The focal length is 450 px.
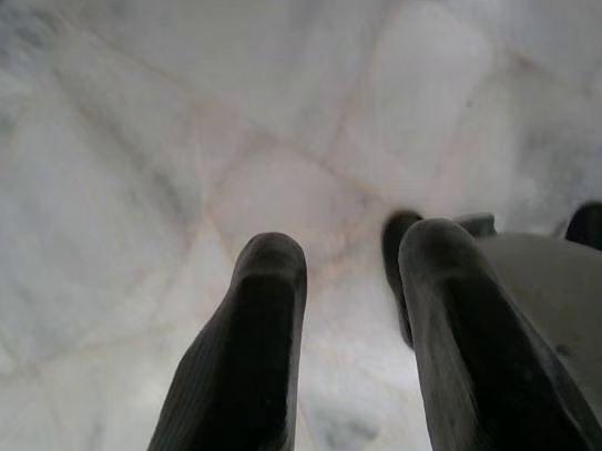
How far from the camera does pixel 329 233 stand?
24.35 inches

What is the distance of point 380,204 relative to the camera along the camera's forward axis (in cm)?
60.8

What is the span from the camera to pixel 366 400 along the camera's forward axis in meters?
0.630

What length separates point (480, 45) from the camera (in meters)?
0.581

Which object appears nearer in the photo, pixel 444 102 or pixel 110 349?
pixel 444 102

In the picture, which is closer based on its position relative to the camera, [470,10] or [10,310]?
[470,10]

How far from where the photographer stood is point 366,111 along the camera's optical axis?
23.70 inches

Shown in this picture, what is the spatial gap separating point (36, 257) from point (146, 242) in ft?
0.552

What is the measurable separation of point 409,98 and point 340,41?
118 millimetres

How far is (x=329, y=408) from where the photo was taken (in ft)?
2.086

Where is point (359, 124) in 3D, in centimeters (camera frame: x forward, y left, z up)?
(60.4, -7.9, 13.5)

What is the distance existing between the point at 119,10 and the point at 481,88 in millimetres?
500

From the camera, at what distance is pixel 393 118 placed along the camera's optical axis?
0.599 m

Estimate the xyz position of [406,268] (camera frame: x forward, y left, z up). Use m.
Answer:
(0.097, -0.023, -0.009)

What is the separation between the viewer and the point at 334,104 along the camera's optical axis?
1.988 ft

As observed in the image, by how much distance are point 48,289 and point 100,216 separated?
13.6 centimetres
